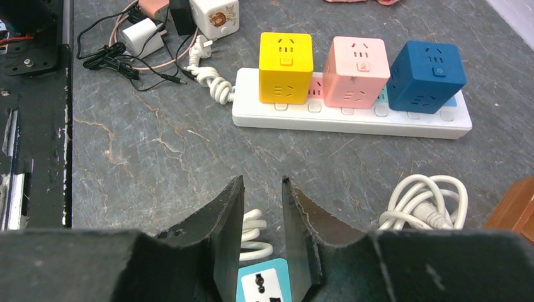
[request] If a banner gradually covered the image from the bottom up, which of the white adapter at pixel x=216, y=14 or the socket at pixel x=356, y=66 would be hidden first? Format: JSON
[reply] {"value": "the socket"}
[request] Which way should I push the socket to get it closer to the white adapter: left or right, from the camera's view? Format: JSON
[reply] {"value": "left"}
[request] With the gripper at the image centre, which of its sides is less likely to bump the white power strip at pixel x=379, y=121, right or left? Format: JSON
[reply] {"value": "left"}
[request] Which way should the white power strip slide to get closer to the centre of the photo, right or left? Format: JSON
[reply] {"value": "left"}
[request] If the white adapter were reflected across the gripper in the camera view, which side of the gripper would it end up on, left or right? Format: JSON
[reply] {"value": "right"}
